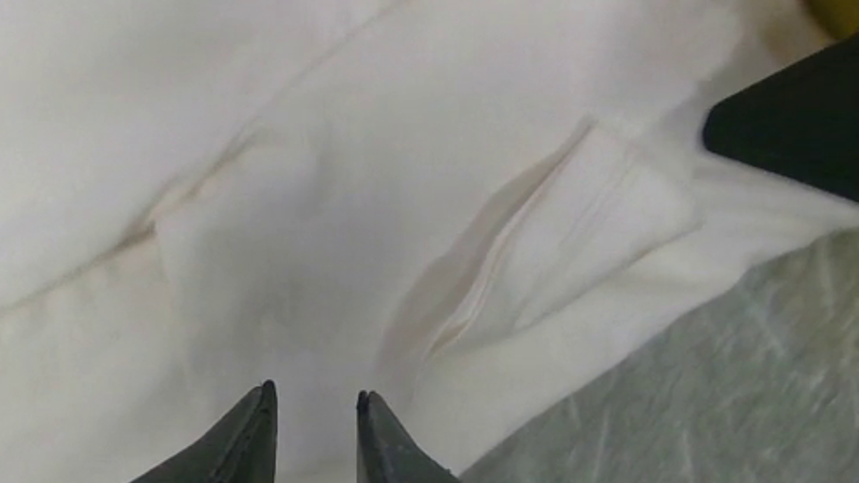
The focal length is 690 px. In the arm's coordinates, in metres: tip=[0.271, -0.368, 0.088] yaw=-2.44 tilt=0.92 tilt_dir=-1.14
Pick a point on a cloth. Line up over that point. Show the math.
Cloth: at (339, 148)
Going straight down, the gripper lands at: (247, 375)
Error right in the picture ≈ 0.028 m
Error up in the picture ≈ 0.075 m
Picture right, in the arm's axes = (cos(yaw), sin(yaw)) = (cos(-2.44), sin(-2.44)) = (-0.764, -0.645)
Picture up, in the arm's axes = (-sin(yaw), cos(yaw)) = (0.645, -0.764)
Move = error right × picture right + error up × picture up = 0.028 × (-0.764, -0.645) + 0.075 × (0.645, -0.764) = (0.027, -0.075) m
Goal = tip + move = (0.271, -0.368) + (0.027, -0.075) = (0.298, -0.443) m
Distance to move = √(0.027² + (-0.075)²) = 0.080 m
Lined up before moving (within 0.02 m)? 0.080 ≥ 0.02, so no
